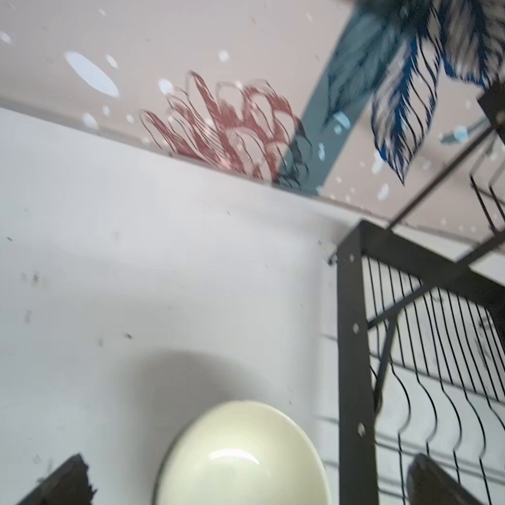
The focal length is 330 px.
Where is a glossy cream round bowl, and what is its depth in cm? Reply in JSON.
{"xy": [239, 502], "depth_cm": 25.1}
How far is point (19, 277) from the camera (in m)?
0.299
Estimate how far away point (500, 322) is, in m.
0.485
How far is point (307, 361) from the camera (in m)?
0.364
